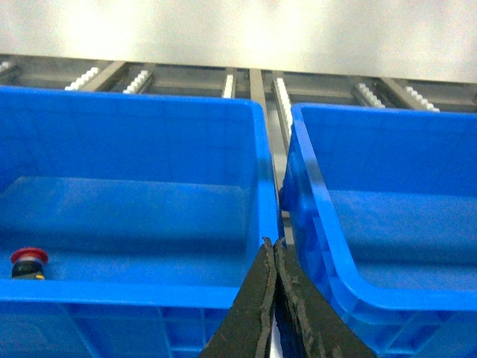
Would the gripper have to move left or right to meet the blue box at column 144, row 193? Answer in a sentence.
To line up with the blue box at column 144, row 193, the gripper must shift left.
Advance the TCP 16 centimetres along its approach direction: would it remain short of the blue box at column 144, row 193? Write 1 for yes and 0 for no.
1
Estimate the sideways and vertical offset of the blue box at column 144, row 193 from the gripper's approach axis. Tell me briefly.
Move 18.0 centimetres left and 19.0 centimetres down.
